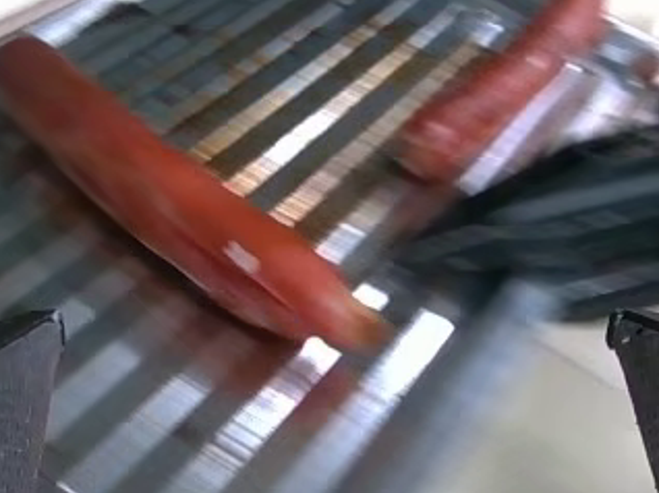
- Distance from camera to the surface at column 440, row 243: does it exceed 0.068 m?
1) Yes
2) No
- 1)
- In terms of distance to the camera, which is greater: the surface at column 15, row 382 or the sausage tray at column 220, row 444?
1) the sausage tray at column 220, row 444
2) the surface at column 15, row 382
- 1)
